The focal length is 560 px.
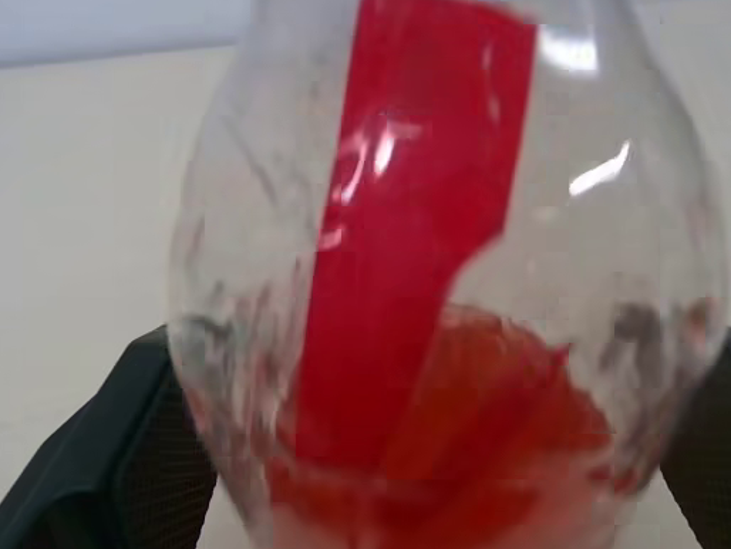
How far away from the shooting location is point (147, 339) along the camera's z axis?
7.7 cm

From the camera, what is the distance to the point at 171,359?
7.2 cm

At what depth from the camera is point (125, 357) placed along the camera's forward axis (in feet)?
0.239

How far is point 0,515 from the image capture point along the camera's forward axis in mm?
59

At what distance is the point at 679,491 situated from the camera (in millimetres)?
80

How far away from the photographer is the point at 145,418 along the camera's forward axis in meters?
0.065
